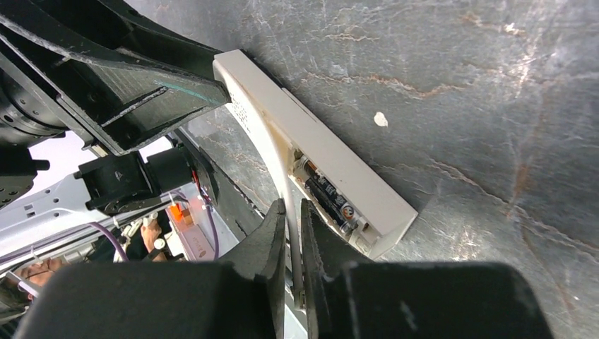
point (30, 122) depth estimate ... 21.3 cm
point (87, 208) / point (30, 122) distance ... 22.1 cm
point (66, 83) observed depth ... 17.3 cm
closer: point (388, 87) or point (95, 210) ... point (388, 87)
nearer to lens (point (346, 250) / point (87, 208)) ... point (346, 250)
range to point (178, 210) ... 87.8 cm
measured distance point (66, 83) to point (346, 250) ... 18.5 cm
